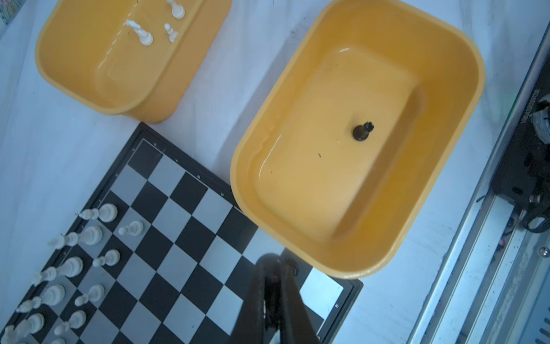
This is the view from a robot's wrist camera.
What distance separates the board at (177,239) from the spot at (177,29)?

approx. 27.0 centimetres

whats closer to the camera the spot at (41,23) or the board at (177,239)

the board at (177,239)

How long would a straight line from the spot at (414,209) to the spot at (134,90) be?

approx. 36.2 centimetres

